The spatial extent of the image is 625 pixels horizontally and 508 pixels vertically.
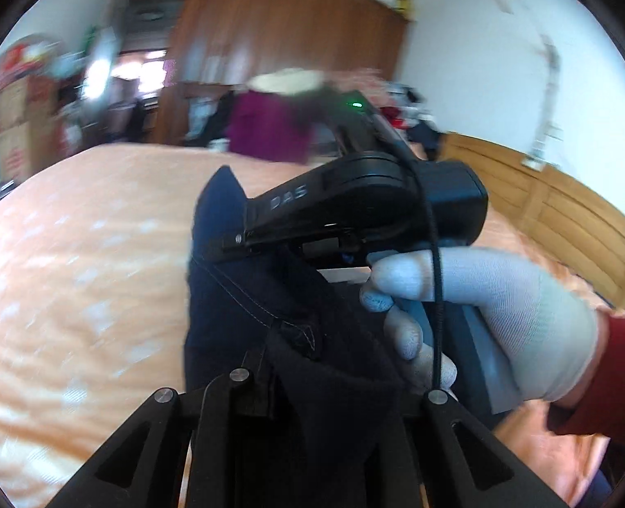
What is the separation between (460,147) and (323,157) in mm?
922

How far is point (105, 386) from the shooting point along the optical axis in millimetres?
144

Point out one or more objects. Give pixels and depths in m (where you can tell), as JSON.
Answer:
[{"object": "peach sheet", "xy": [83, 257]}, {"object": "purple cloth", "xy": [267, 126], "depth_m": 1.328}, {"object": "wooden wardrobe", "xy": [288, 32]}, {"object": "wooden headboard", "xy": [554, 220]}, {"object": "dark navy garment", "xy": [243, 319]}]

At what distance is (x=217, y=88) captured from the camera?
1.532m

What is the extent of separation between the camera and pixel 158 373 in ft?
0.598

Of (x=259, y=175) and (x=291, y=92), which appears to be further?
(x=291, y=92)

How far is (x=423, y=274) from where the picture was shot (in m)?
0.100

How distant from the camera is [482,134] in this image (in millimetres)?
1196

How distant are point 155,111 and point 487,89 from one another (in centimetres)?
244.8

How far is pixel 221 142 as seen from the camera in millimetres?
1365

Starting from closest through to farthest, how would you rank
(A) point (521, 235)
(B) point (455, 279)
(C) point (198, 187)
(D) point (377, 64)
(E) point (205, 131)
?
(B) point (455, 279), (C) point (198, 187), (A) point (521, 235), (E) point (205, 131), (D) point (377, 64)

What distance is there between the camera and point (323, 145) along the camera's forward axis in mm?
1543

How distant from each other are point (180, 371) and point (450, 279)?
229mm

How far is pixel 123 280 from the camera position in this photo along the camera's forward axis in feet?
0.849

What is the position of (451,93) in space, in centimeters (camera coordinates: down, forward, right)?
(-118.5, 137.9, 102.4)

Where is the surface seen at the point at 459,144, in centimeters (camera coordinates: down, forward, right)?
(-73.1, 135.6, 96.5)

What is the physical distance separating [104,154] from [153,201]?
0.602 metres

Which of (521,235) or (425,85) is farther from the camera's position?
(425,85)
